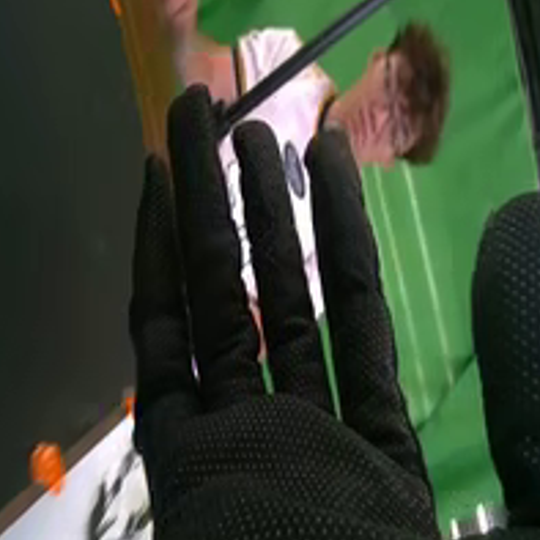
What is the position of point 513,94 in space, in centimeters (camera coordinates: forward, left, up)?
(136.0, -110.3, 44.6)

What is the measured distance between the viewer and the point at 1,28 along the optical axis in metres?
0.234

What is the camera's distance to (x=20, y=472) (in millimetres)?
186

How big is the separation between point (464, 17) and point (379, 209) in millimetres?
629

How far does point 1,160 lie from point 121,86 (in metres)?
0.185

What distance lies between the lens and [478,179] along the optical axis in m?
1.375

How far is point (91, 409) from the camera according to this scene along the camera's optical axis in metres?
0.242

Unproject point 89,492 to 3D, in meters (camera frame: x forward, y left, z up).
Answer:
(0.226, 0.131, -0.091)

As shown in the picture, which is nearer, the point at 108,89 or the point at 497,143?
the point at 108,89

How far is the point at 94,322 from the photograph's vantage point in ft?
0.860

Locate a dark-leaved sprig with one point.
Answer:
[111,513]

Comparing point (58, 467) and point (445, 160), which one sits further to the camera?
point (445, 160)

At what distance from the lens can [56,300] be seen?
23.2 centimetres

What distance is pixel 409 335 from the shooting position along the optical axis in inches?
55.85

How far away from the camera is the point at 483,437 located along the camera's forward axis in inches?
55.20

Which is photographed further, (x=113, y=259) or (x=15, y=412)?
(x=113, y=259)

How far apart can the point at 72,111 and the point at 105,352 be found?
13.1 centimetres

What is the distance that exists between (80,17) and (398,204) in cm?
137.0
